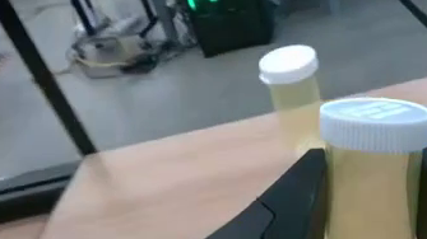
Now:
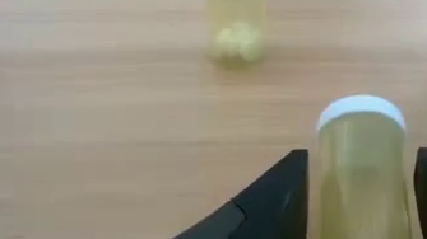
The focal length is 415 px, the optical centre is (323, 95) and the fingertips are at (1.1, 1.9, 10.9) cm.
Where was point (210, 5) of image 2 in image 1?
[282, 122]
